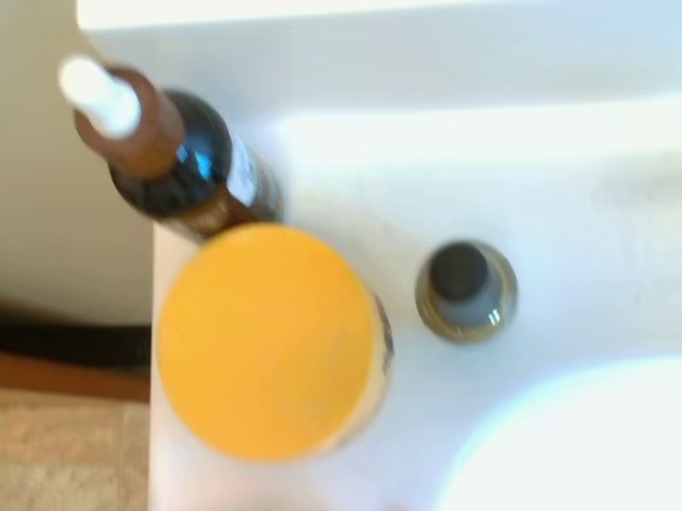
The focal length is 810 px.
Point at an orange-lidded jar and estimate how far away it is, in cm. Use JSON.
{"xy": [267, 338], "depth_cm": 24.7}
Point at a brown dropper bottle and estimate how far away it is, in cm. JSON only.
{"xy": [171, 146], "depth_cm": 22.4}
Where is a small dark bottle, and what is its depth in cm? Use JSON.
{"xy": [466, 288], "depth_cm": 24.3}
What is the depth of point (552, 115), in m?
0.291
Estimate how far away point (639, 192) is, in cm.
28.7
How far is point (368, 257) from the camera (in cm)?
29.9
